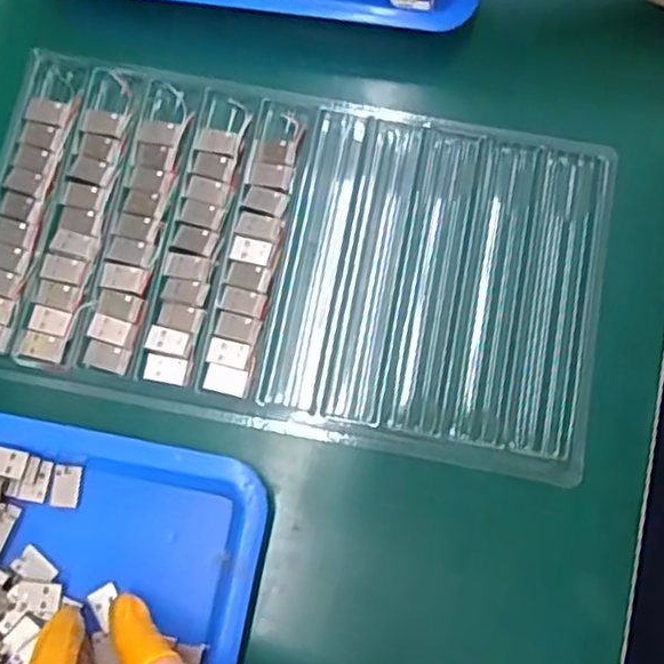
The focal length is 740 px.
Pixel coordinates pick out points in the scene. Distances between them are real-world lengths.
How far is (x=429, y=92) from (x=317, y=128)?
0.08m

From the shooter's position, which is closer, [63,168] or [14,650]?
[14,650]

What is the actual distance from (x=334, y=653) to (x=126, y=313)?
0.18m

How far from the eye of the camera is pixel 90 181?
0.35 metres

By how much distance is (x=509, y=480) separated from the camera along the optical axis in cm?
33.3

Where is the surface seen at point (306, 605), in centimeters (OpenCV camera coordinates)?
(-1.1, 12.3, 33.1)

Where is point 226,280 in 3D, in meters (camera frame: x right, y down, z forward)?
(-0.049, -0.024, 0.344)

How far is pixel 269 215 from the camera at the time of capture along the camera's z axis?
1.149 ft

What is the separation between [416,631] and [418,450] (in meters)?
0.08

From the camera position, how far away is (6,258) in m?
0.34

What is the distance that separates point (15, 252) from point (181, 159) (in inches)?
3.48

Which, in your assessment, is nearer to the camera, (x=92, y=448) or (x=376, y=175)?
(x=92, y=448)

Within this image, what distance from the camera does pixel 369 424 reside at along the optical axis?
1.083 feet

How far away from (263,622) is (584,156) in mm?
264

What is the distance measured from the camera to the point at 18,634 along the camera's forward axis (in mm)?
313

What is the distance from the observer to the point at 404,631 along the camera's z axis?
0.33 metres

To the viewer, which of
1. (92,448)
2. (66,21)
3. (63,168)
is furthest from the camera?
(66,21)

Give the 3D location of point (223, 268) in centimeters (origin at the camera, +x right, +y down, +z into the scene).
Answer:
(-5.1, -3.0, 34.6)

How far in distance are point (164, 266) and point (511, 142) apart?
0.18m

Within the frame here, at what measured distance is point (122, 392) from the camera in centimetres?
33.6

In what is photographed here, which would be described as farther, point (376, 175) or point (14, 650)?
point (376, 175)

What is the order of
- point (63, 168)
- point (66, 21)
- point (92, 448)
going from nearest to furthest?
point (92, 448), point (63, 168), point (66, 21)

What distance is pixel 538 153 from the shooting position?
0.36m
